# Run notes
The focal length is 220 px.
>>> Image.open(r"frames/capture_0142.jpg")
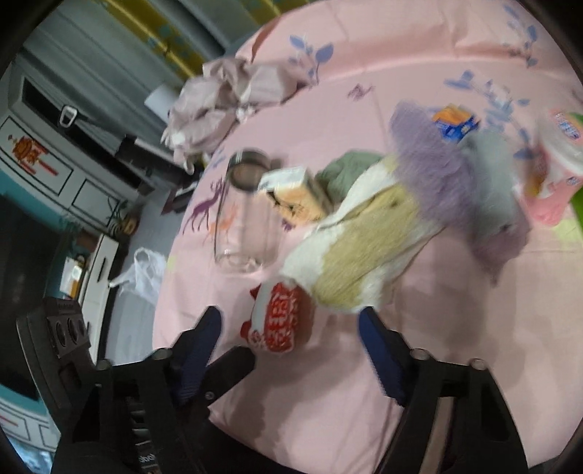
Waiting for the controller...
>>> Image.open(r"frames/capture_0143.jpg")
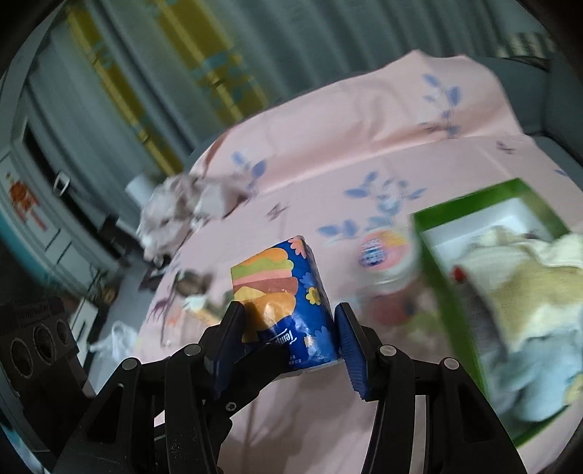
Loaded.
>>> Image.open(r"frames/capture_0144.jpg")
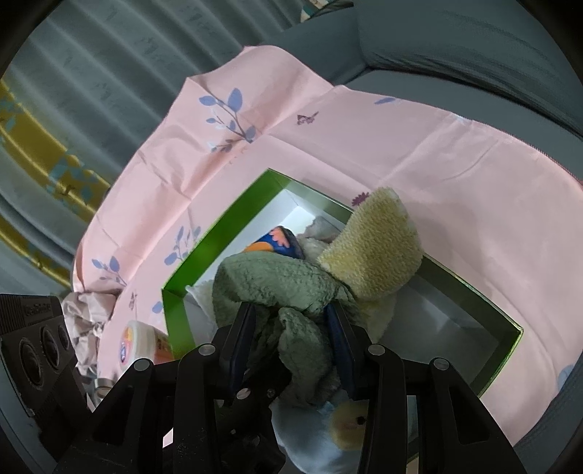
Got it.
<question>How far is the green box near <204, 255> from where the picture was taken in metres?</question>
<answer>0.262 metres.</answer>
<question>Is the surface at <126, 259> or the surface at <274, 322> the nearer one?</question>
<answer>The surface at <274, 322>.</answer>
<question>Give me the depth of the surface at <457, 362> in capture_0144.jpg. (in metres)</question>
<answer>0.120 metres.</answer>
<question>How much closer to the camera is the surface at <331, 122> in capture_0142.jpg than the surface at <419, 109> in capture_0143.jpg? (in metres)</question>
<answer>0.090 metres.</answer>
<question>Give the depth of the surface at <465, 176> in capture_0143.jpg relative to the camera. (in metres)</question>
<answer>0.319 metres.</answer>
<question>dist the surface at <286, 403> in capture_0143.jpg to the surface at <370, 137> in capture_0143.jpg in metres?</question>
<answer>0.600 metres.</answer>
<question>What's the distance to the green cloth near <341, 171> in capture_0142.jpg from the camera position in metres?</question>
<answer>0.232 metres.</answer>
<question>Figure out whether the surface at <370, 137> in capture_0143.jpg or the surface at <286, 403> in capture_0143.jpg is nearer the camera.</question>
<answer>The surface at <286, 403> in capture_0143.jpg.</answer>
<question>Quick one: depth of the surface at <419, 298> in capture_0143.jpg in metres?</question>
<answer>0.243 metres.</answer>
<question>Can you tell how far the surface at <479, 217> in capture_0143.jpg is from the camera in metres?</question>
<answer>0.230 metres.</answer>
